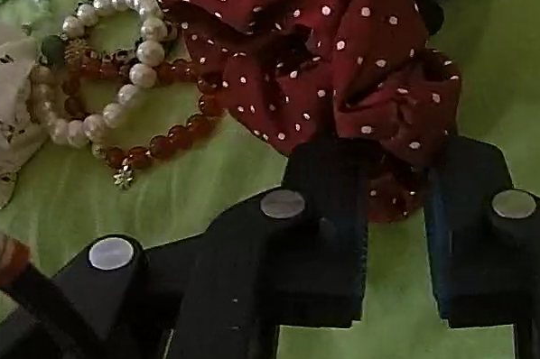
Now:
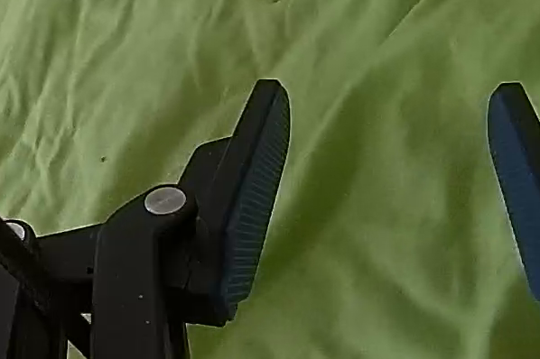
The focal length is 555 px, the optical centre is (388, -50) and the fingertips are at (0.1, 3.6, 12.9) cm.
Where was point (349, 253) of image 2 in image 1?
out of view
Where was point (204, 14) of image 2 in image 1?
[48, 189]
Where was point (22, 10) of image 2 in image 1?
out of view
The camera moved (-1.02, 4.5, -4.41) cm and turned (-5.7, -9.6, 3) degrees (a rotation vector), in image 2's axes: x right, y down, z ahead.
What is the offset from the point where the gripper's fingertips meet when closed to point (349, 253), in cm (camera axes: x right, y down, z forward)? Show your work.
Same point in image 1: out of view, so can't triangulate
Estimated depth ≈ 14.4 cm
Right of the camera ≈ -1.1 cm
Down from the camera ≈ 8.8 cm
Offset = (right, down, depth) - fingertips = (-1.1, 8.8, 14.4) - (0.1, 3.6, 12.9) = (-1.2, 5.2, 1.5) cm
Between the fingers? no
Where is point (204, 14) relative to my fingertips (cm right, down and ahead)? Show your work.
Same point in image 1: (48, 189)
Lens distortion: too large to triangulate
Estimated depth ≈ 22.7 cm
Right of the camera ≈ -7.9 cm
Down from the camera ≈ 2.8 cm
Offset = (right, down, depth) - fingertips = (-7.9, 2.8, 22.7) - (0.1, 3.6, 12.9) = (-8.0, -0.8, 9.8) cm
Between the fingers? no
